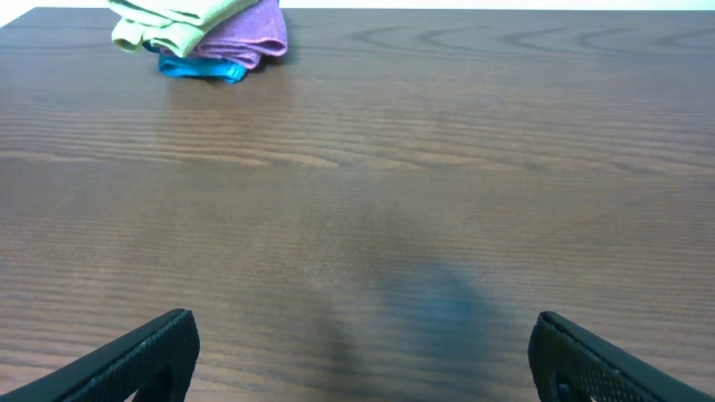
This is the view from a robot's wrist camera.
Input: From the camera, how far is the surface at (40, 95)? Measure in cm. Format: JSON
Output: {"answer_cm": 40.0}
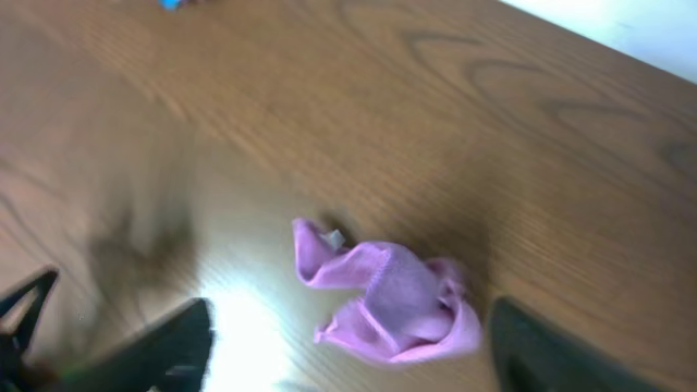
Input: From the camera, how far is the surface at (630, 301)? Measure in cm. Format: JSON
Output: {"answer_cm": 37.5}
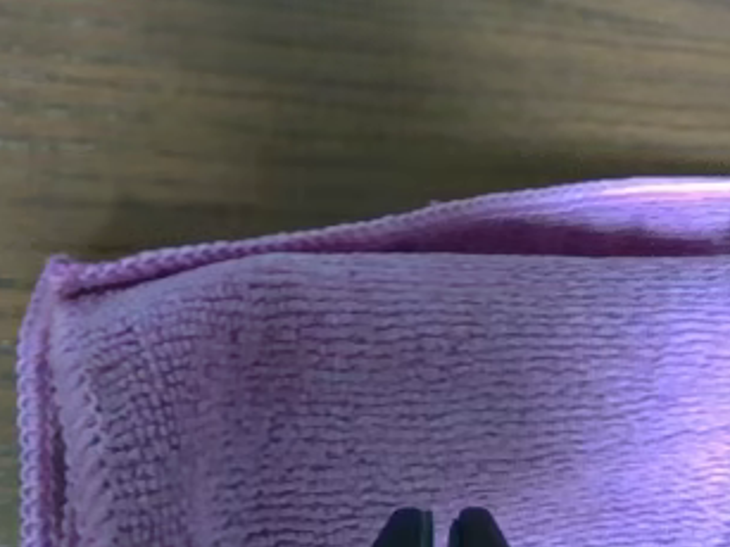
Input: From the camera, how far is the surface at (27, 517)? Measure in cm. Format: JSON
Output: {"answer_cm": 12.2}
